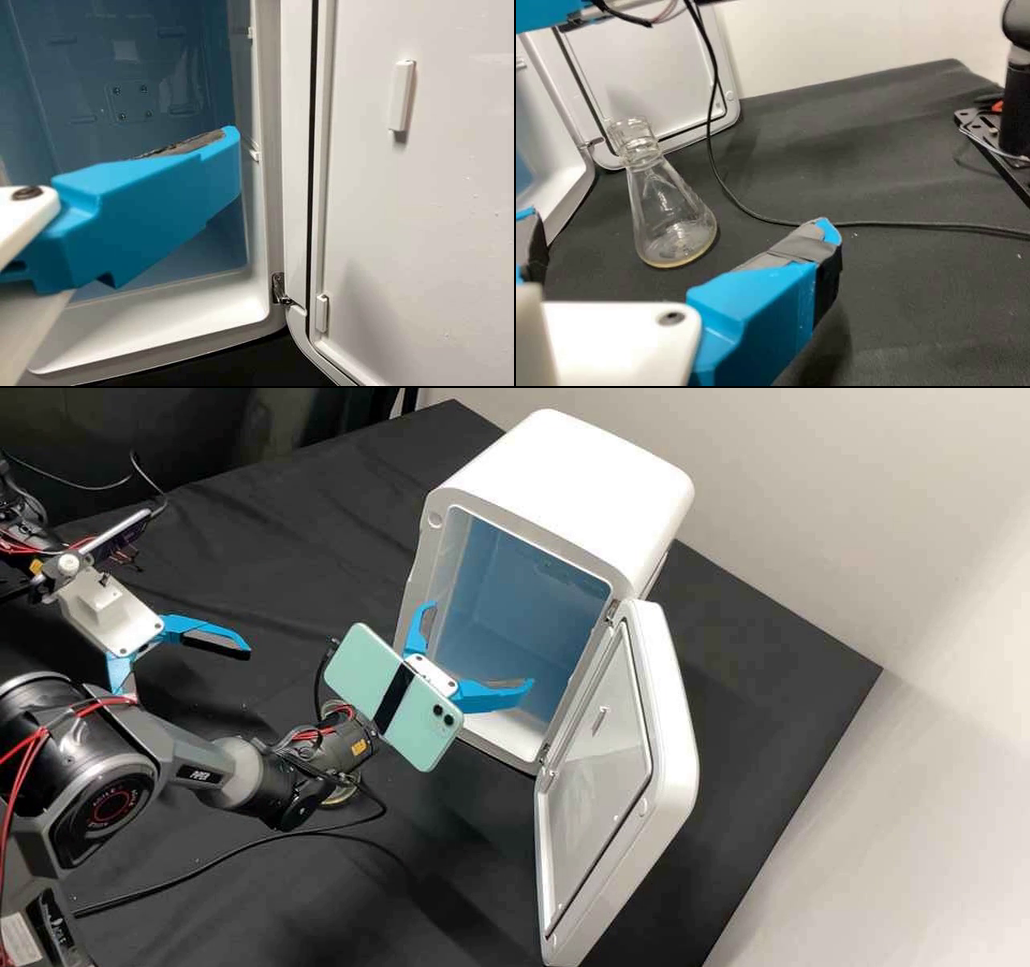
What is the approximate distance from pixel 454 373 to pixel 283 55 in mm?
220

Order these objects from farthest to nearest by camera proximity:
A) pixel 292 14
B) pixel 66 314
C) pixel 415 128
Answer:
pixel 66 314, pixel 292 14, pixel 415 128

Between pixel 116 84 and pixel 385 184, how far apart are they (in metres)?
0.331

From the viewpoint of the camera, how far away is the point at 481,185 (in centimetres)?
16.4

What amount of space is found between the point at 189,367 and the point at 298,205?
0.188 metres

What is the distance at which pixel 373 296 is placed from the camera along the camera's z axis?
9.42 inches

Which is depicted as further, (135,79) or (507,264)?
(135,79)

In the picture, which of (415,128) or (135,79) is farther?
(135,79)

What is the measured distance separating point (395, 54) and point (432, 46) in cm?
1.8

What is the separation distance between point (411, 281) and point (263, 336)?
17.7 cm

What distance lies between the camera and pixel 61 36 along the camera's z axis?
37.3 cm

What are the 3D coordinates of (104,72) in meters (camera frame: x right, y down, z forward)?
(-0.168, -0.136, 0.397)

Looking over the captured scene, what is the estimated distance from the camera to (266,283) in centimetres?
32.6

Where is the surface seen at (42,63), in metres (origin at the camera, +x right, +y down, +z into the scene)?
(-0.226, -0.139, 0.377)

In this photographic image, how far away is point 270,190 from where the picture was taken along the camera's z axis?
0.919ft

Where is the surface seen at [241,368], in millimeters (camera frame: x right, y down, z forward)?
(-11, 159, 321)

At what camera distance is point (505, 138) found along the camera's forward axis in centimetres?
15.1

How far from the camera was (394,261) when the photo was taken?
21.6 centimetres

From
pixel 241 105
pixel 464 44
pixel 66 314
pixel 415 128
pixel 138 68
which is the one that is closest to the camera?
pixel 464 44

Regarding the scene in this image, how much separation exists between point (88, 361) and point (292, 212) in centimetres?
22.0

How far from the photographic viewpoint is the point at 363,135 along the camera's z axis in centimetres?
20.5

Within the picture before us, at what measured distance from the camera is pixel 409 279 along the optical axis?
0.693ft

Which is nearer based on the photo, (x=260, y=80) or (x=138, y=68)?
(x=260, y=80)
